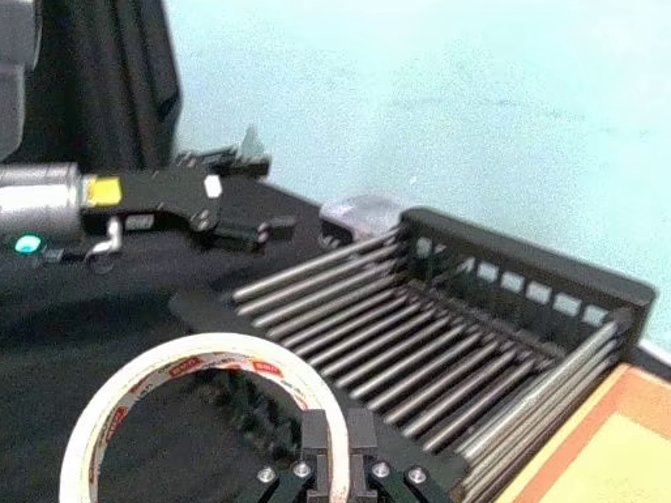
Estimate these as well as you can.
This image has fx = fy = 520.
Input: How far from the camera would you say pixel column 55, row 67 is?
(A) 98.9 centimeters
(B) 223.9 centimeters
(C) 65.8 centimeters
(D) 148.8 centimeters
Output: (A) 98.9 centimeters
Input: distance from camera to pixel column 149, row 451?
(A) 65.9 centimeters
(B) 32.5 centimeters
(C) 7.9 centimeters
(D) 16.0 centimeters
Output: (B) 32.5 centimeters
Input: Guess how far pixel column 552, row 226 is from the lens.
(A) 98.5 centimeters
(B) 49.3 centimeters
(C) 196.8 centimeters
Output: (B) 49.3 centimeters
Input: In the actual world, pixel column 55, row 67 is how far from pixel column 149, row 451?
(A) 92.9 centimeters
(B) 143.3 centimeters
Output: (A) 92.9 centimeters
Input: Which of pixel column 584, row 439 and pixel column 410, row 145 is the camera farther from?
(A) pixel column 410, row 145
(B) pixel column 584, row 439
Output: (A) pixel column 410, row 145
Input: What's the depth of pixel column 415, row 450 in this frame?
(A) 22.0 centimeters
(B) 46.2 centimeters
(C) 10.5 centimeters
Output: (A) 22.0 centimeters
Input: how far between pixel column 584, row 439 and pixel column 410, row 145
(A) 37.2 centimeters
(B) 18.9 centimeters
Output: (A) 37.2 centimeters
